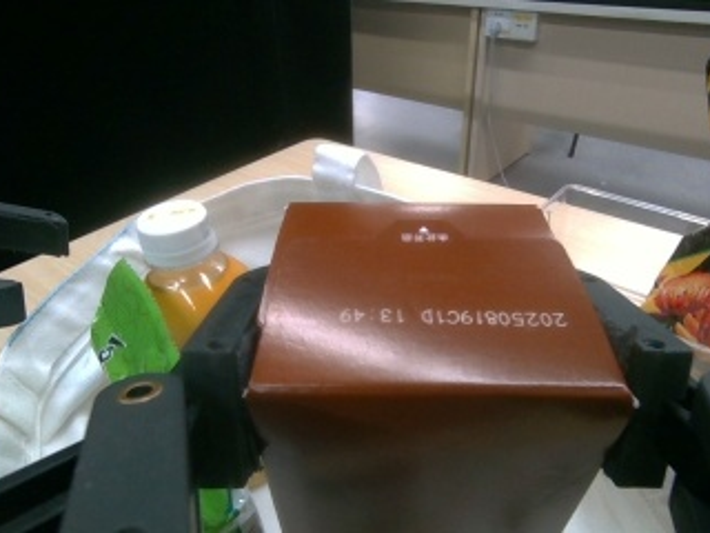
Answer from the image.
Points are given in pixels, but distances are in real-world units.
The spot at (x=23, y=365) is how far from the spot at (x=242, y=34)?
around 135.1 cm

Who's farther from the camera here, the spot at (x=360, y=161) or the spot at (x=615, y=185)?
the spot at (x=615, y=185)

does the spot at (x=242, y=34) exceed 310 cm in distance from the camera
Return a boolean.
false

